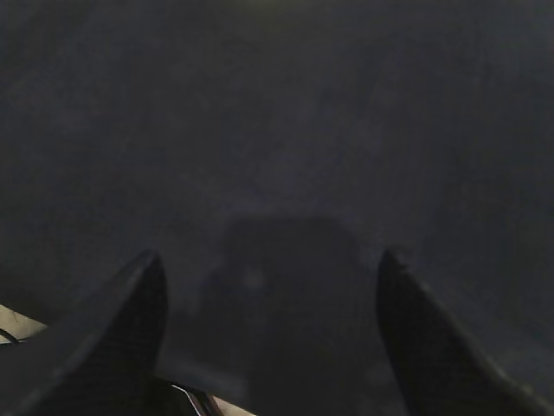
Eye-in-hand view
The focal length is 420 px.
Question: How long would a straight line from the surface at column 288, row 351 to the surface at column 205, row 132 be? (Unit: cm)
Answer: 14.3 centimeters

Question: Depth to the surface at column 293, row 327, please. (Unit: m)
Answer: 0.227 meters

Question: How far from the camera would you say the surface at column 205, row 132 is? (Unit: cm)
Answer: 27.5 centimeters

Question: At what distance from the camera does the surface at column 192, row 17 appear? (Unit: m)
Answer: 0.313 meters

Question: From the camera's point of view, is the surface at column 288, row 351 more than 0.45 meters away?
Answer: Nope

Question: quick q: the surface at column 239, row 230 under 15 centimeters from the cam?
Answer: Nope

